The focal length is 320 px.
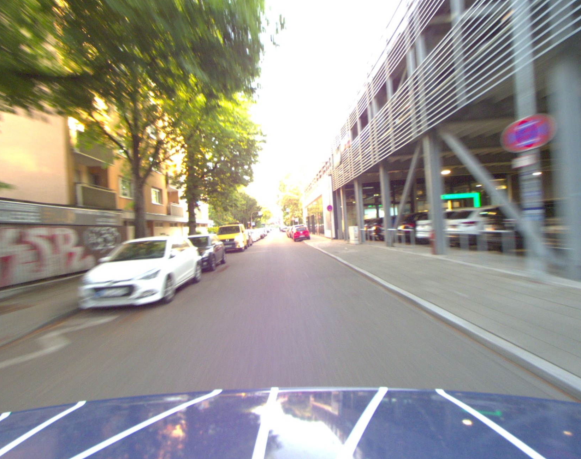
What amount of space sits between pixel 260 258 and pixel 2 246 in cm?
1042

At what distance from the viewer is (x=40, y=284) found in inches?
355

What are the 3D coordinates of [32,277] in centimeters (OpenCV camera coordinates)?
(-726, 134, 867)

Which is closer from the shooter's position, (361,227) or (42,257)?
(42,257)

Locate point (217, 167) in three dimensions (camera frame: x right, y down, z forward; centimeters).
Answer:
(-595, -497, 2540)

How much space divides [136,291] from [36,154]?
13.1 m

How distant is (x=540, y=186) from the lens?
30.2m

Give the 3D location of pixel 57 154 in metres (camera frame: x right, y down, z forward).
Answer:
(-10.98, -3.51, 14.48)

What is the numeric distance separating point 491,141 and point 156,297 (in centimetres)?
1732

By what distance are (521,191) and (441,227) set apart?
24.7 metres

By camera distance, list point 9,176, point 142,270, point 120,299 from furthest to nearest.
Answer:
point 9,176 > point 142,270 > point 120,299

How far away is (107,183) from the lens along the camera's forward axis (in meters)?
18.5

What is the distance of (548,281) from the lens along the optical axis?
699cm

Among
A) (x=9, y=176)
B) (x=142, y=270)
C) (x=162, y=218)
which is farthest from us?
(x=162, y=218)

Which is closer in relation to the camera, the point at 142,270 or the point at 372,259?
the point at 142,270

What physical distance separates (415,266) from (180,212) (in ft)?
83.3

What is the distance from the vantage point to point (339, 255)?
15692mm

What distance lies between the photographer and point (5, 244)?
7.87 meters

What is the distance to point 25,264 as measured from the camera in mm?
8461

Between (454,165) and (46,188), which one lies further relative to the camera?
(454,165)

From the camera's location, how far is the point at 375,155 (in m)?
16.8

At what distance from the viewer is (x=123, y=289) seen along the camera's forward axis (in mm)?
6064

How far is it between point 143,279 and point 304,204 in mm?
57481
